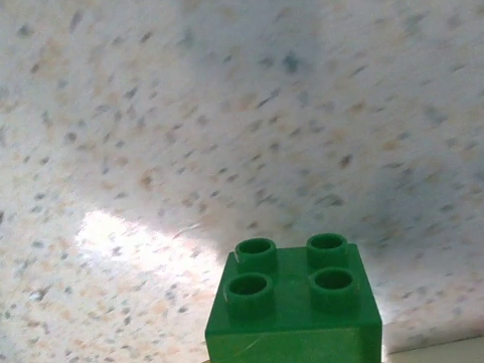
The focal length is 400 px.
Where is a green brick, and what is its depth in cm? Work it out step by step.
Location: (293, 332)
Edges: (211, 358), (380, 345)
Size in the image = sqrt((380 - 211)^2 + (358 - 345)^2) = 169 px
True size: about 3.1 cm
Distance from the camera = focal length * true size / size in the image = 400 * 3.1 / 169 = 7.3 cm
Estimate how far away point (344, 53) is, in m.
0.100
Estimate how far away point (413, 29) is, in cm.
9.8
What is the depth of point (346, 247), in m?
0.088
